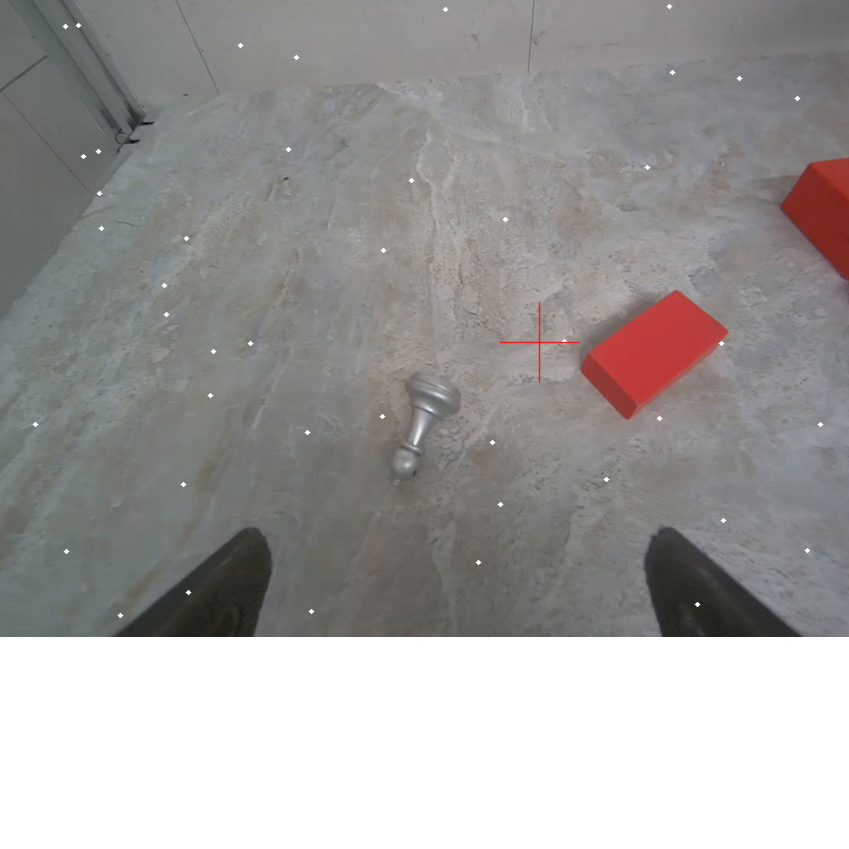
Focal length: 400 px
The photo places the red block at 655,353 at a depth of 7 inches.
